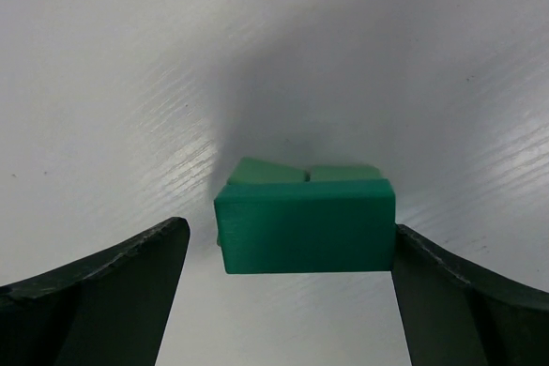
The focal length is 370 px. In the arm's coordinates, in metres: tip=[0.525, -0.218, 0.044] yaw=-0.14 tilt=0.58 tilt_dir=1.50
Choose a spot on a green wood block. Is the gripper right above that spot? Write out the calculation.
Green wood block: at (310, 226)
Where the gripper would land: (285, 229)
Offset right in the image ≈ 0.010 m
Offset up in the image ≈ 0.013 m
Image right, in the arm's axes = (cos(yaw), sin(yaw)) = (cos(-0.14), sin(-0.14)) = (0.990, -0.140)
Image up, in the arm's axes = (-sin(yaw), cos(yaw)) = (0.140, 0.990)
Move = offset right * image right + offset up * image up = 0.010 * (0.990, -0.140) + 0.013 * (0.140, 0.990) = (0.012, 0.011) m
Goal = tip + move = (0.525, -0.218) + (0.012, 0.011) = (0.537, -0.207) m
Distance to move = sqrt(0.012^2 + 0.011^2) = 0.016 m
Lined up (within 0.02 m)? 0.016 < 0.02, so yes
